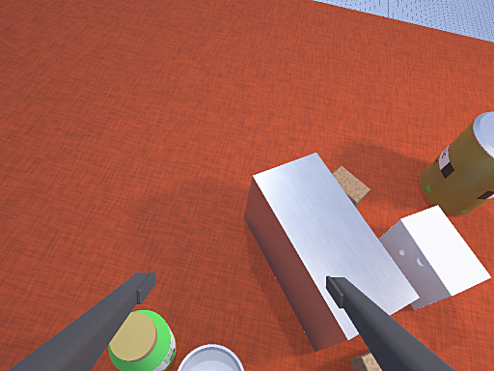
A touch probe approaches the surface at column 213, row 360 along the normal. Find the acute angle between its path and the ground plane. 90 degrees
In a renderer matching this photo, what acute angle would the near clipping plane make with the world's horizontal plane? 32 degrees
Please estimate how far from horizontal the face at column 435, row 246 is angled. 0 degrees
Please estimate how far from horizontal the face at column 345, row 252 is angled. 0 degrees
